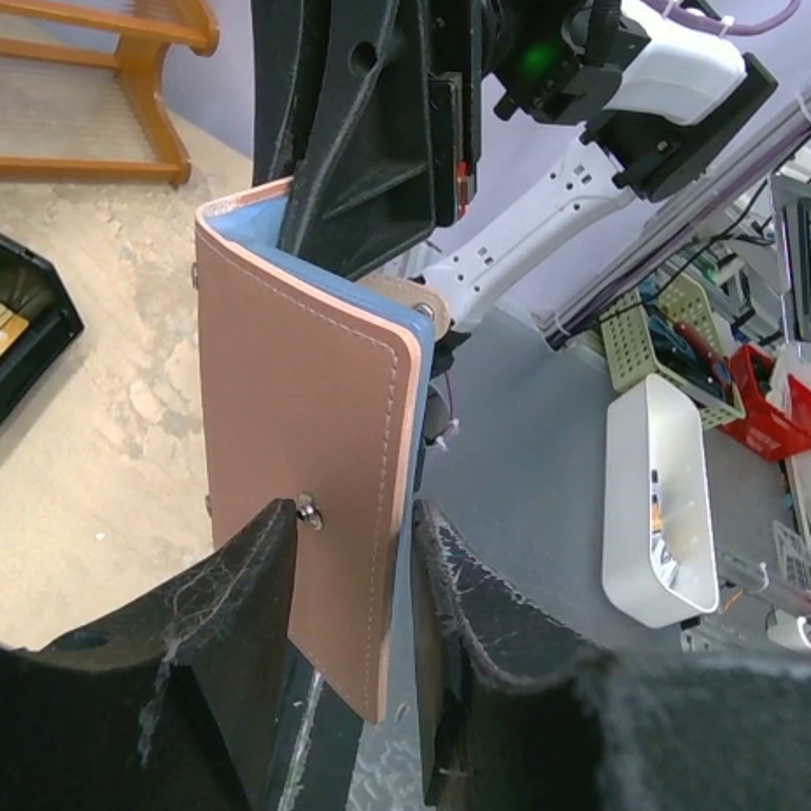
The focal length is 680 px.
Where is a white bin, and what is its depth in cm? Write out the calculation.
Position in the image: (652, 421)
Edge pixels: (606, 500), (708, 500)
Span in the image = 708 - 606 = 102 px
Actual span ≈ 13.0 cm
Distance = focal length * actual span / span in the image = 680 * 13.0 / 102 = 86.7 cm
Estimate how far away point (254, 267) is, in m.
0.159
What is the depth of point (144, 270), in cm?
67.5
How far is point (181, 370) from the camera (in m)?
0.636
